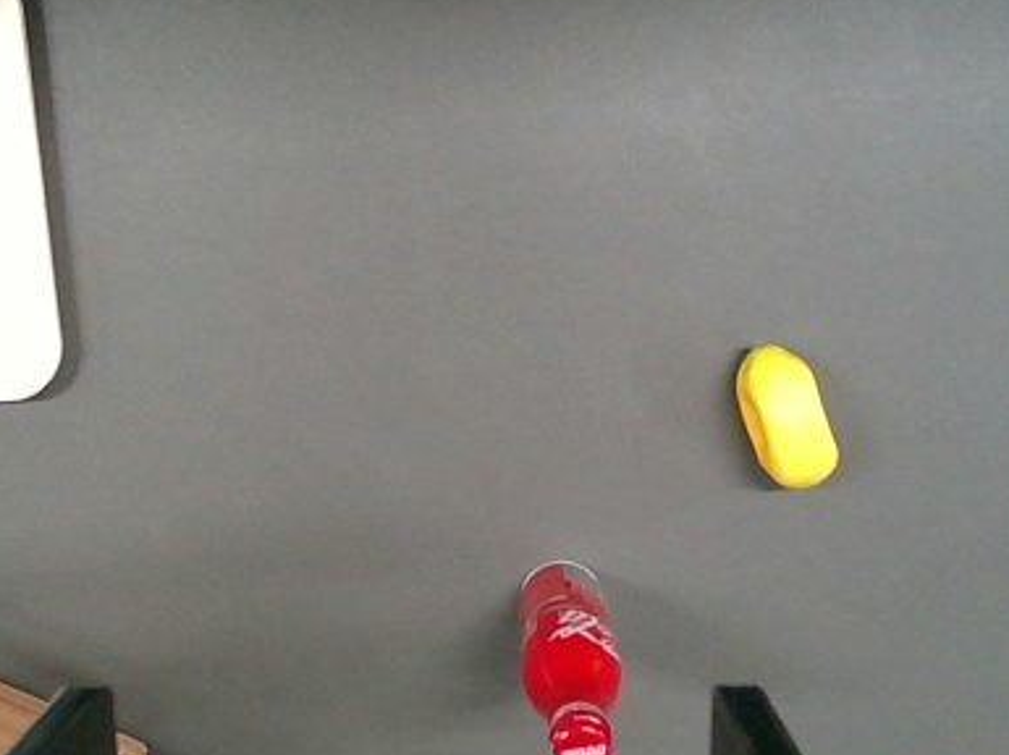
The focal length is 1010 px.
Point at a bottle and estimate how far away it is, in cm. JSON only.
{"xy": [572, 667], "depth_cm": 49.0}
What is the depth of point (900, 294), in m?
0.61
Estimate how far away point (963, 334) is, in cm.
61.3
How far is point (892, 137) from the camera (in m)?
0.60
